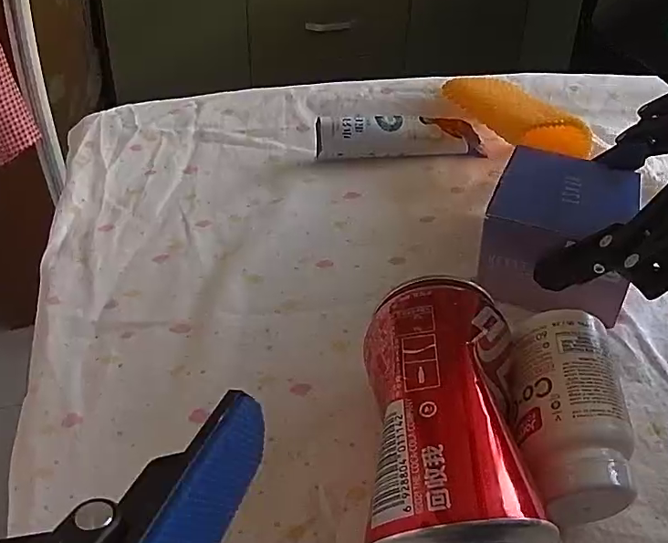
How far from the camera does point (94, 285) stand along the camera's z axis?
30.6cm

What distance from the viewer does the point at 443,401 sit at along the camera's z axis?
0.553 ft

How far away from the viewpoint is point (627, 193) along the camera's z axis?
0.257 meters

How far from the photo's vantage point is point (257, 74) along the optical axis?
4.994 ft

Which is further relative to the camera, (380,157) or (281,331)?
(380,157)

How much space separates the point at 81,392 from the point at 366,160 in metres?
0.244

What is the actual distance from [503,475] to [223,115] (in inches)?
13.19

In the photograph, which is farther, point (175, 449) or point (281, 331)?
point (281, 331)

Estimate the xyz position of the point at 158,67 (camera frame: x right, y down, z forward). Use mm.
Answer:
(-508, -545, 1435)

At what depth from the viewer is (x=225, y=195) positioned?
0.362 meters

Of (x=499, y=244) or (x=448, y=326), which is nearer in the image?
(x=448, y=326)

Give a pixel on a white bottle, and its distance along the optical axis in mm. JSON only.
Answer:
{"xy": [574, 412], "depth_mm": 185}

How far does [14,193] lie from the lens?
0.939m

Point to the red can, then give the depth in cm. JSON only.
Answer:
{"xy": [446, 443], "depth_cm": 15.9}

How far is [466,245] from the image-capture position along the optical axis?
32.1 cm

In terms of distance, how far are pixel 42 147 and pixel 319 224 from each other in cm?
77.2

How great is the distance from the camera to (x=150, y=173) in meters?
0.377

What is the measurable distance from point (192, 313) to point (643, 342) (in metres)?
0.236

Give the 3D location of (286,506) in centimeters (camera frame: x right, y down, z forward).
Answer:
(-2.2, 9.2, 21.0)
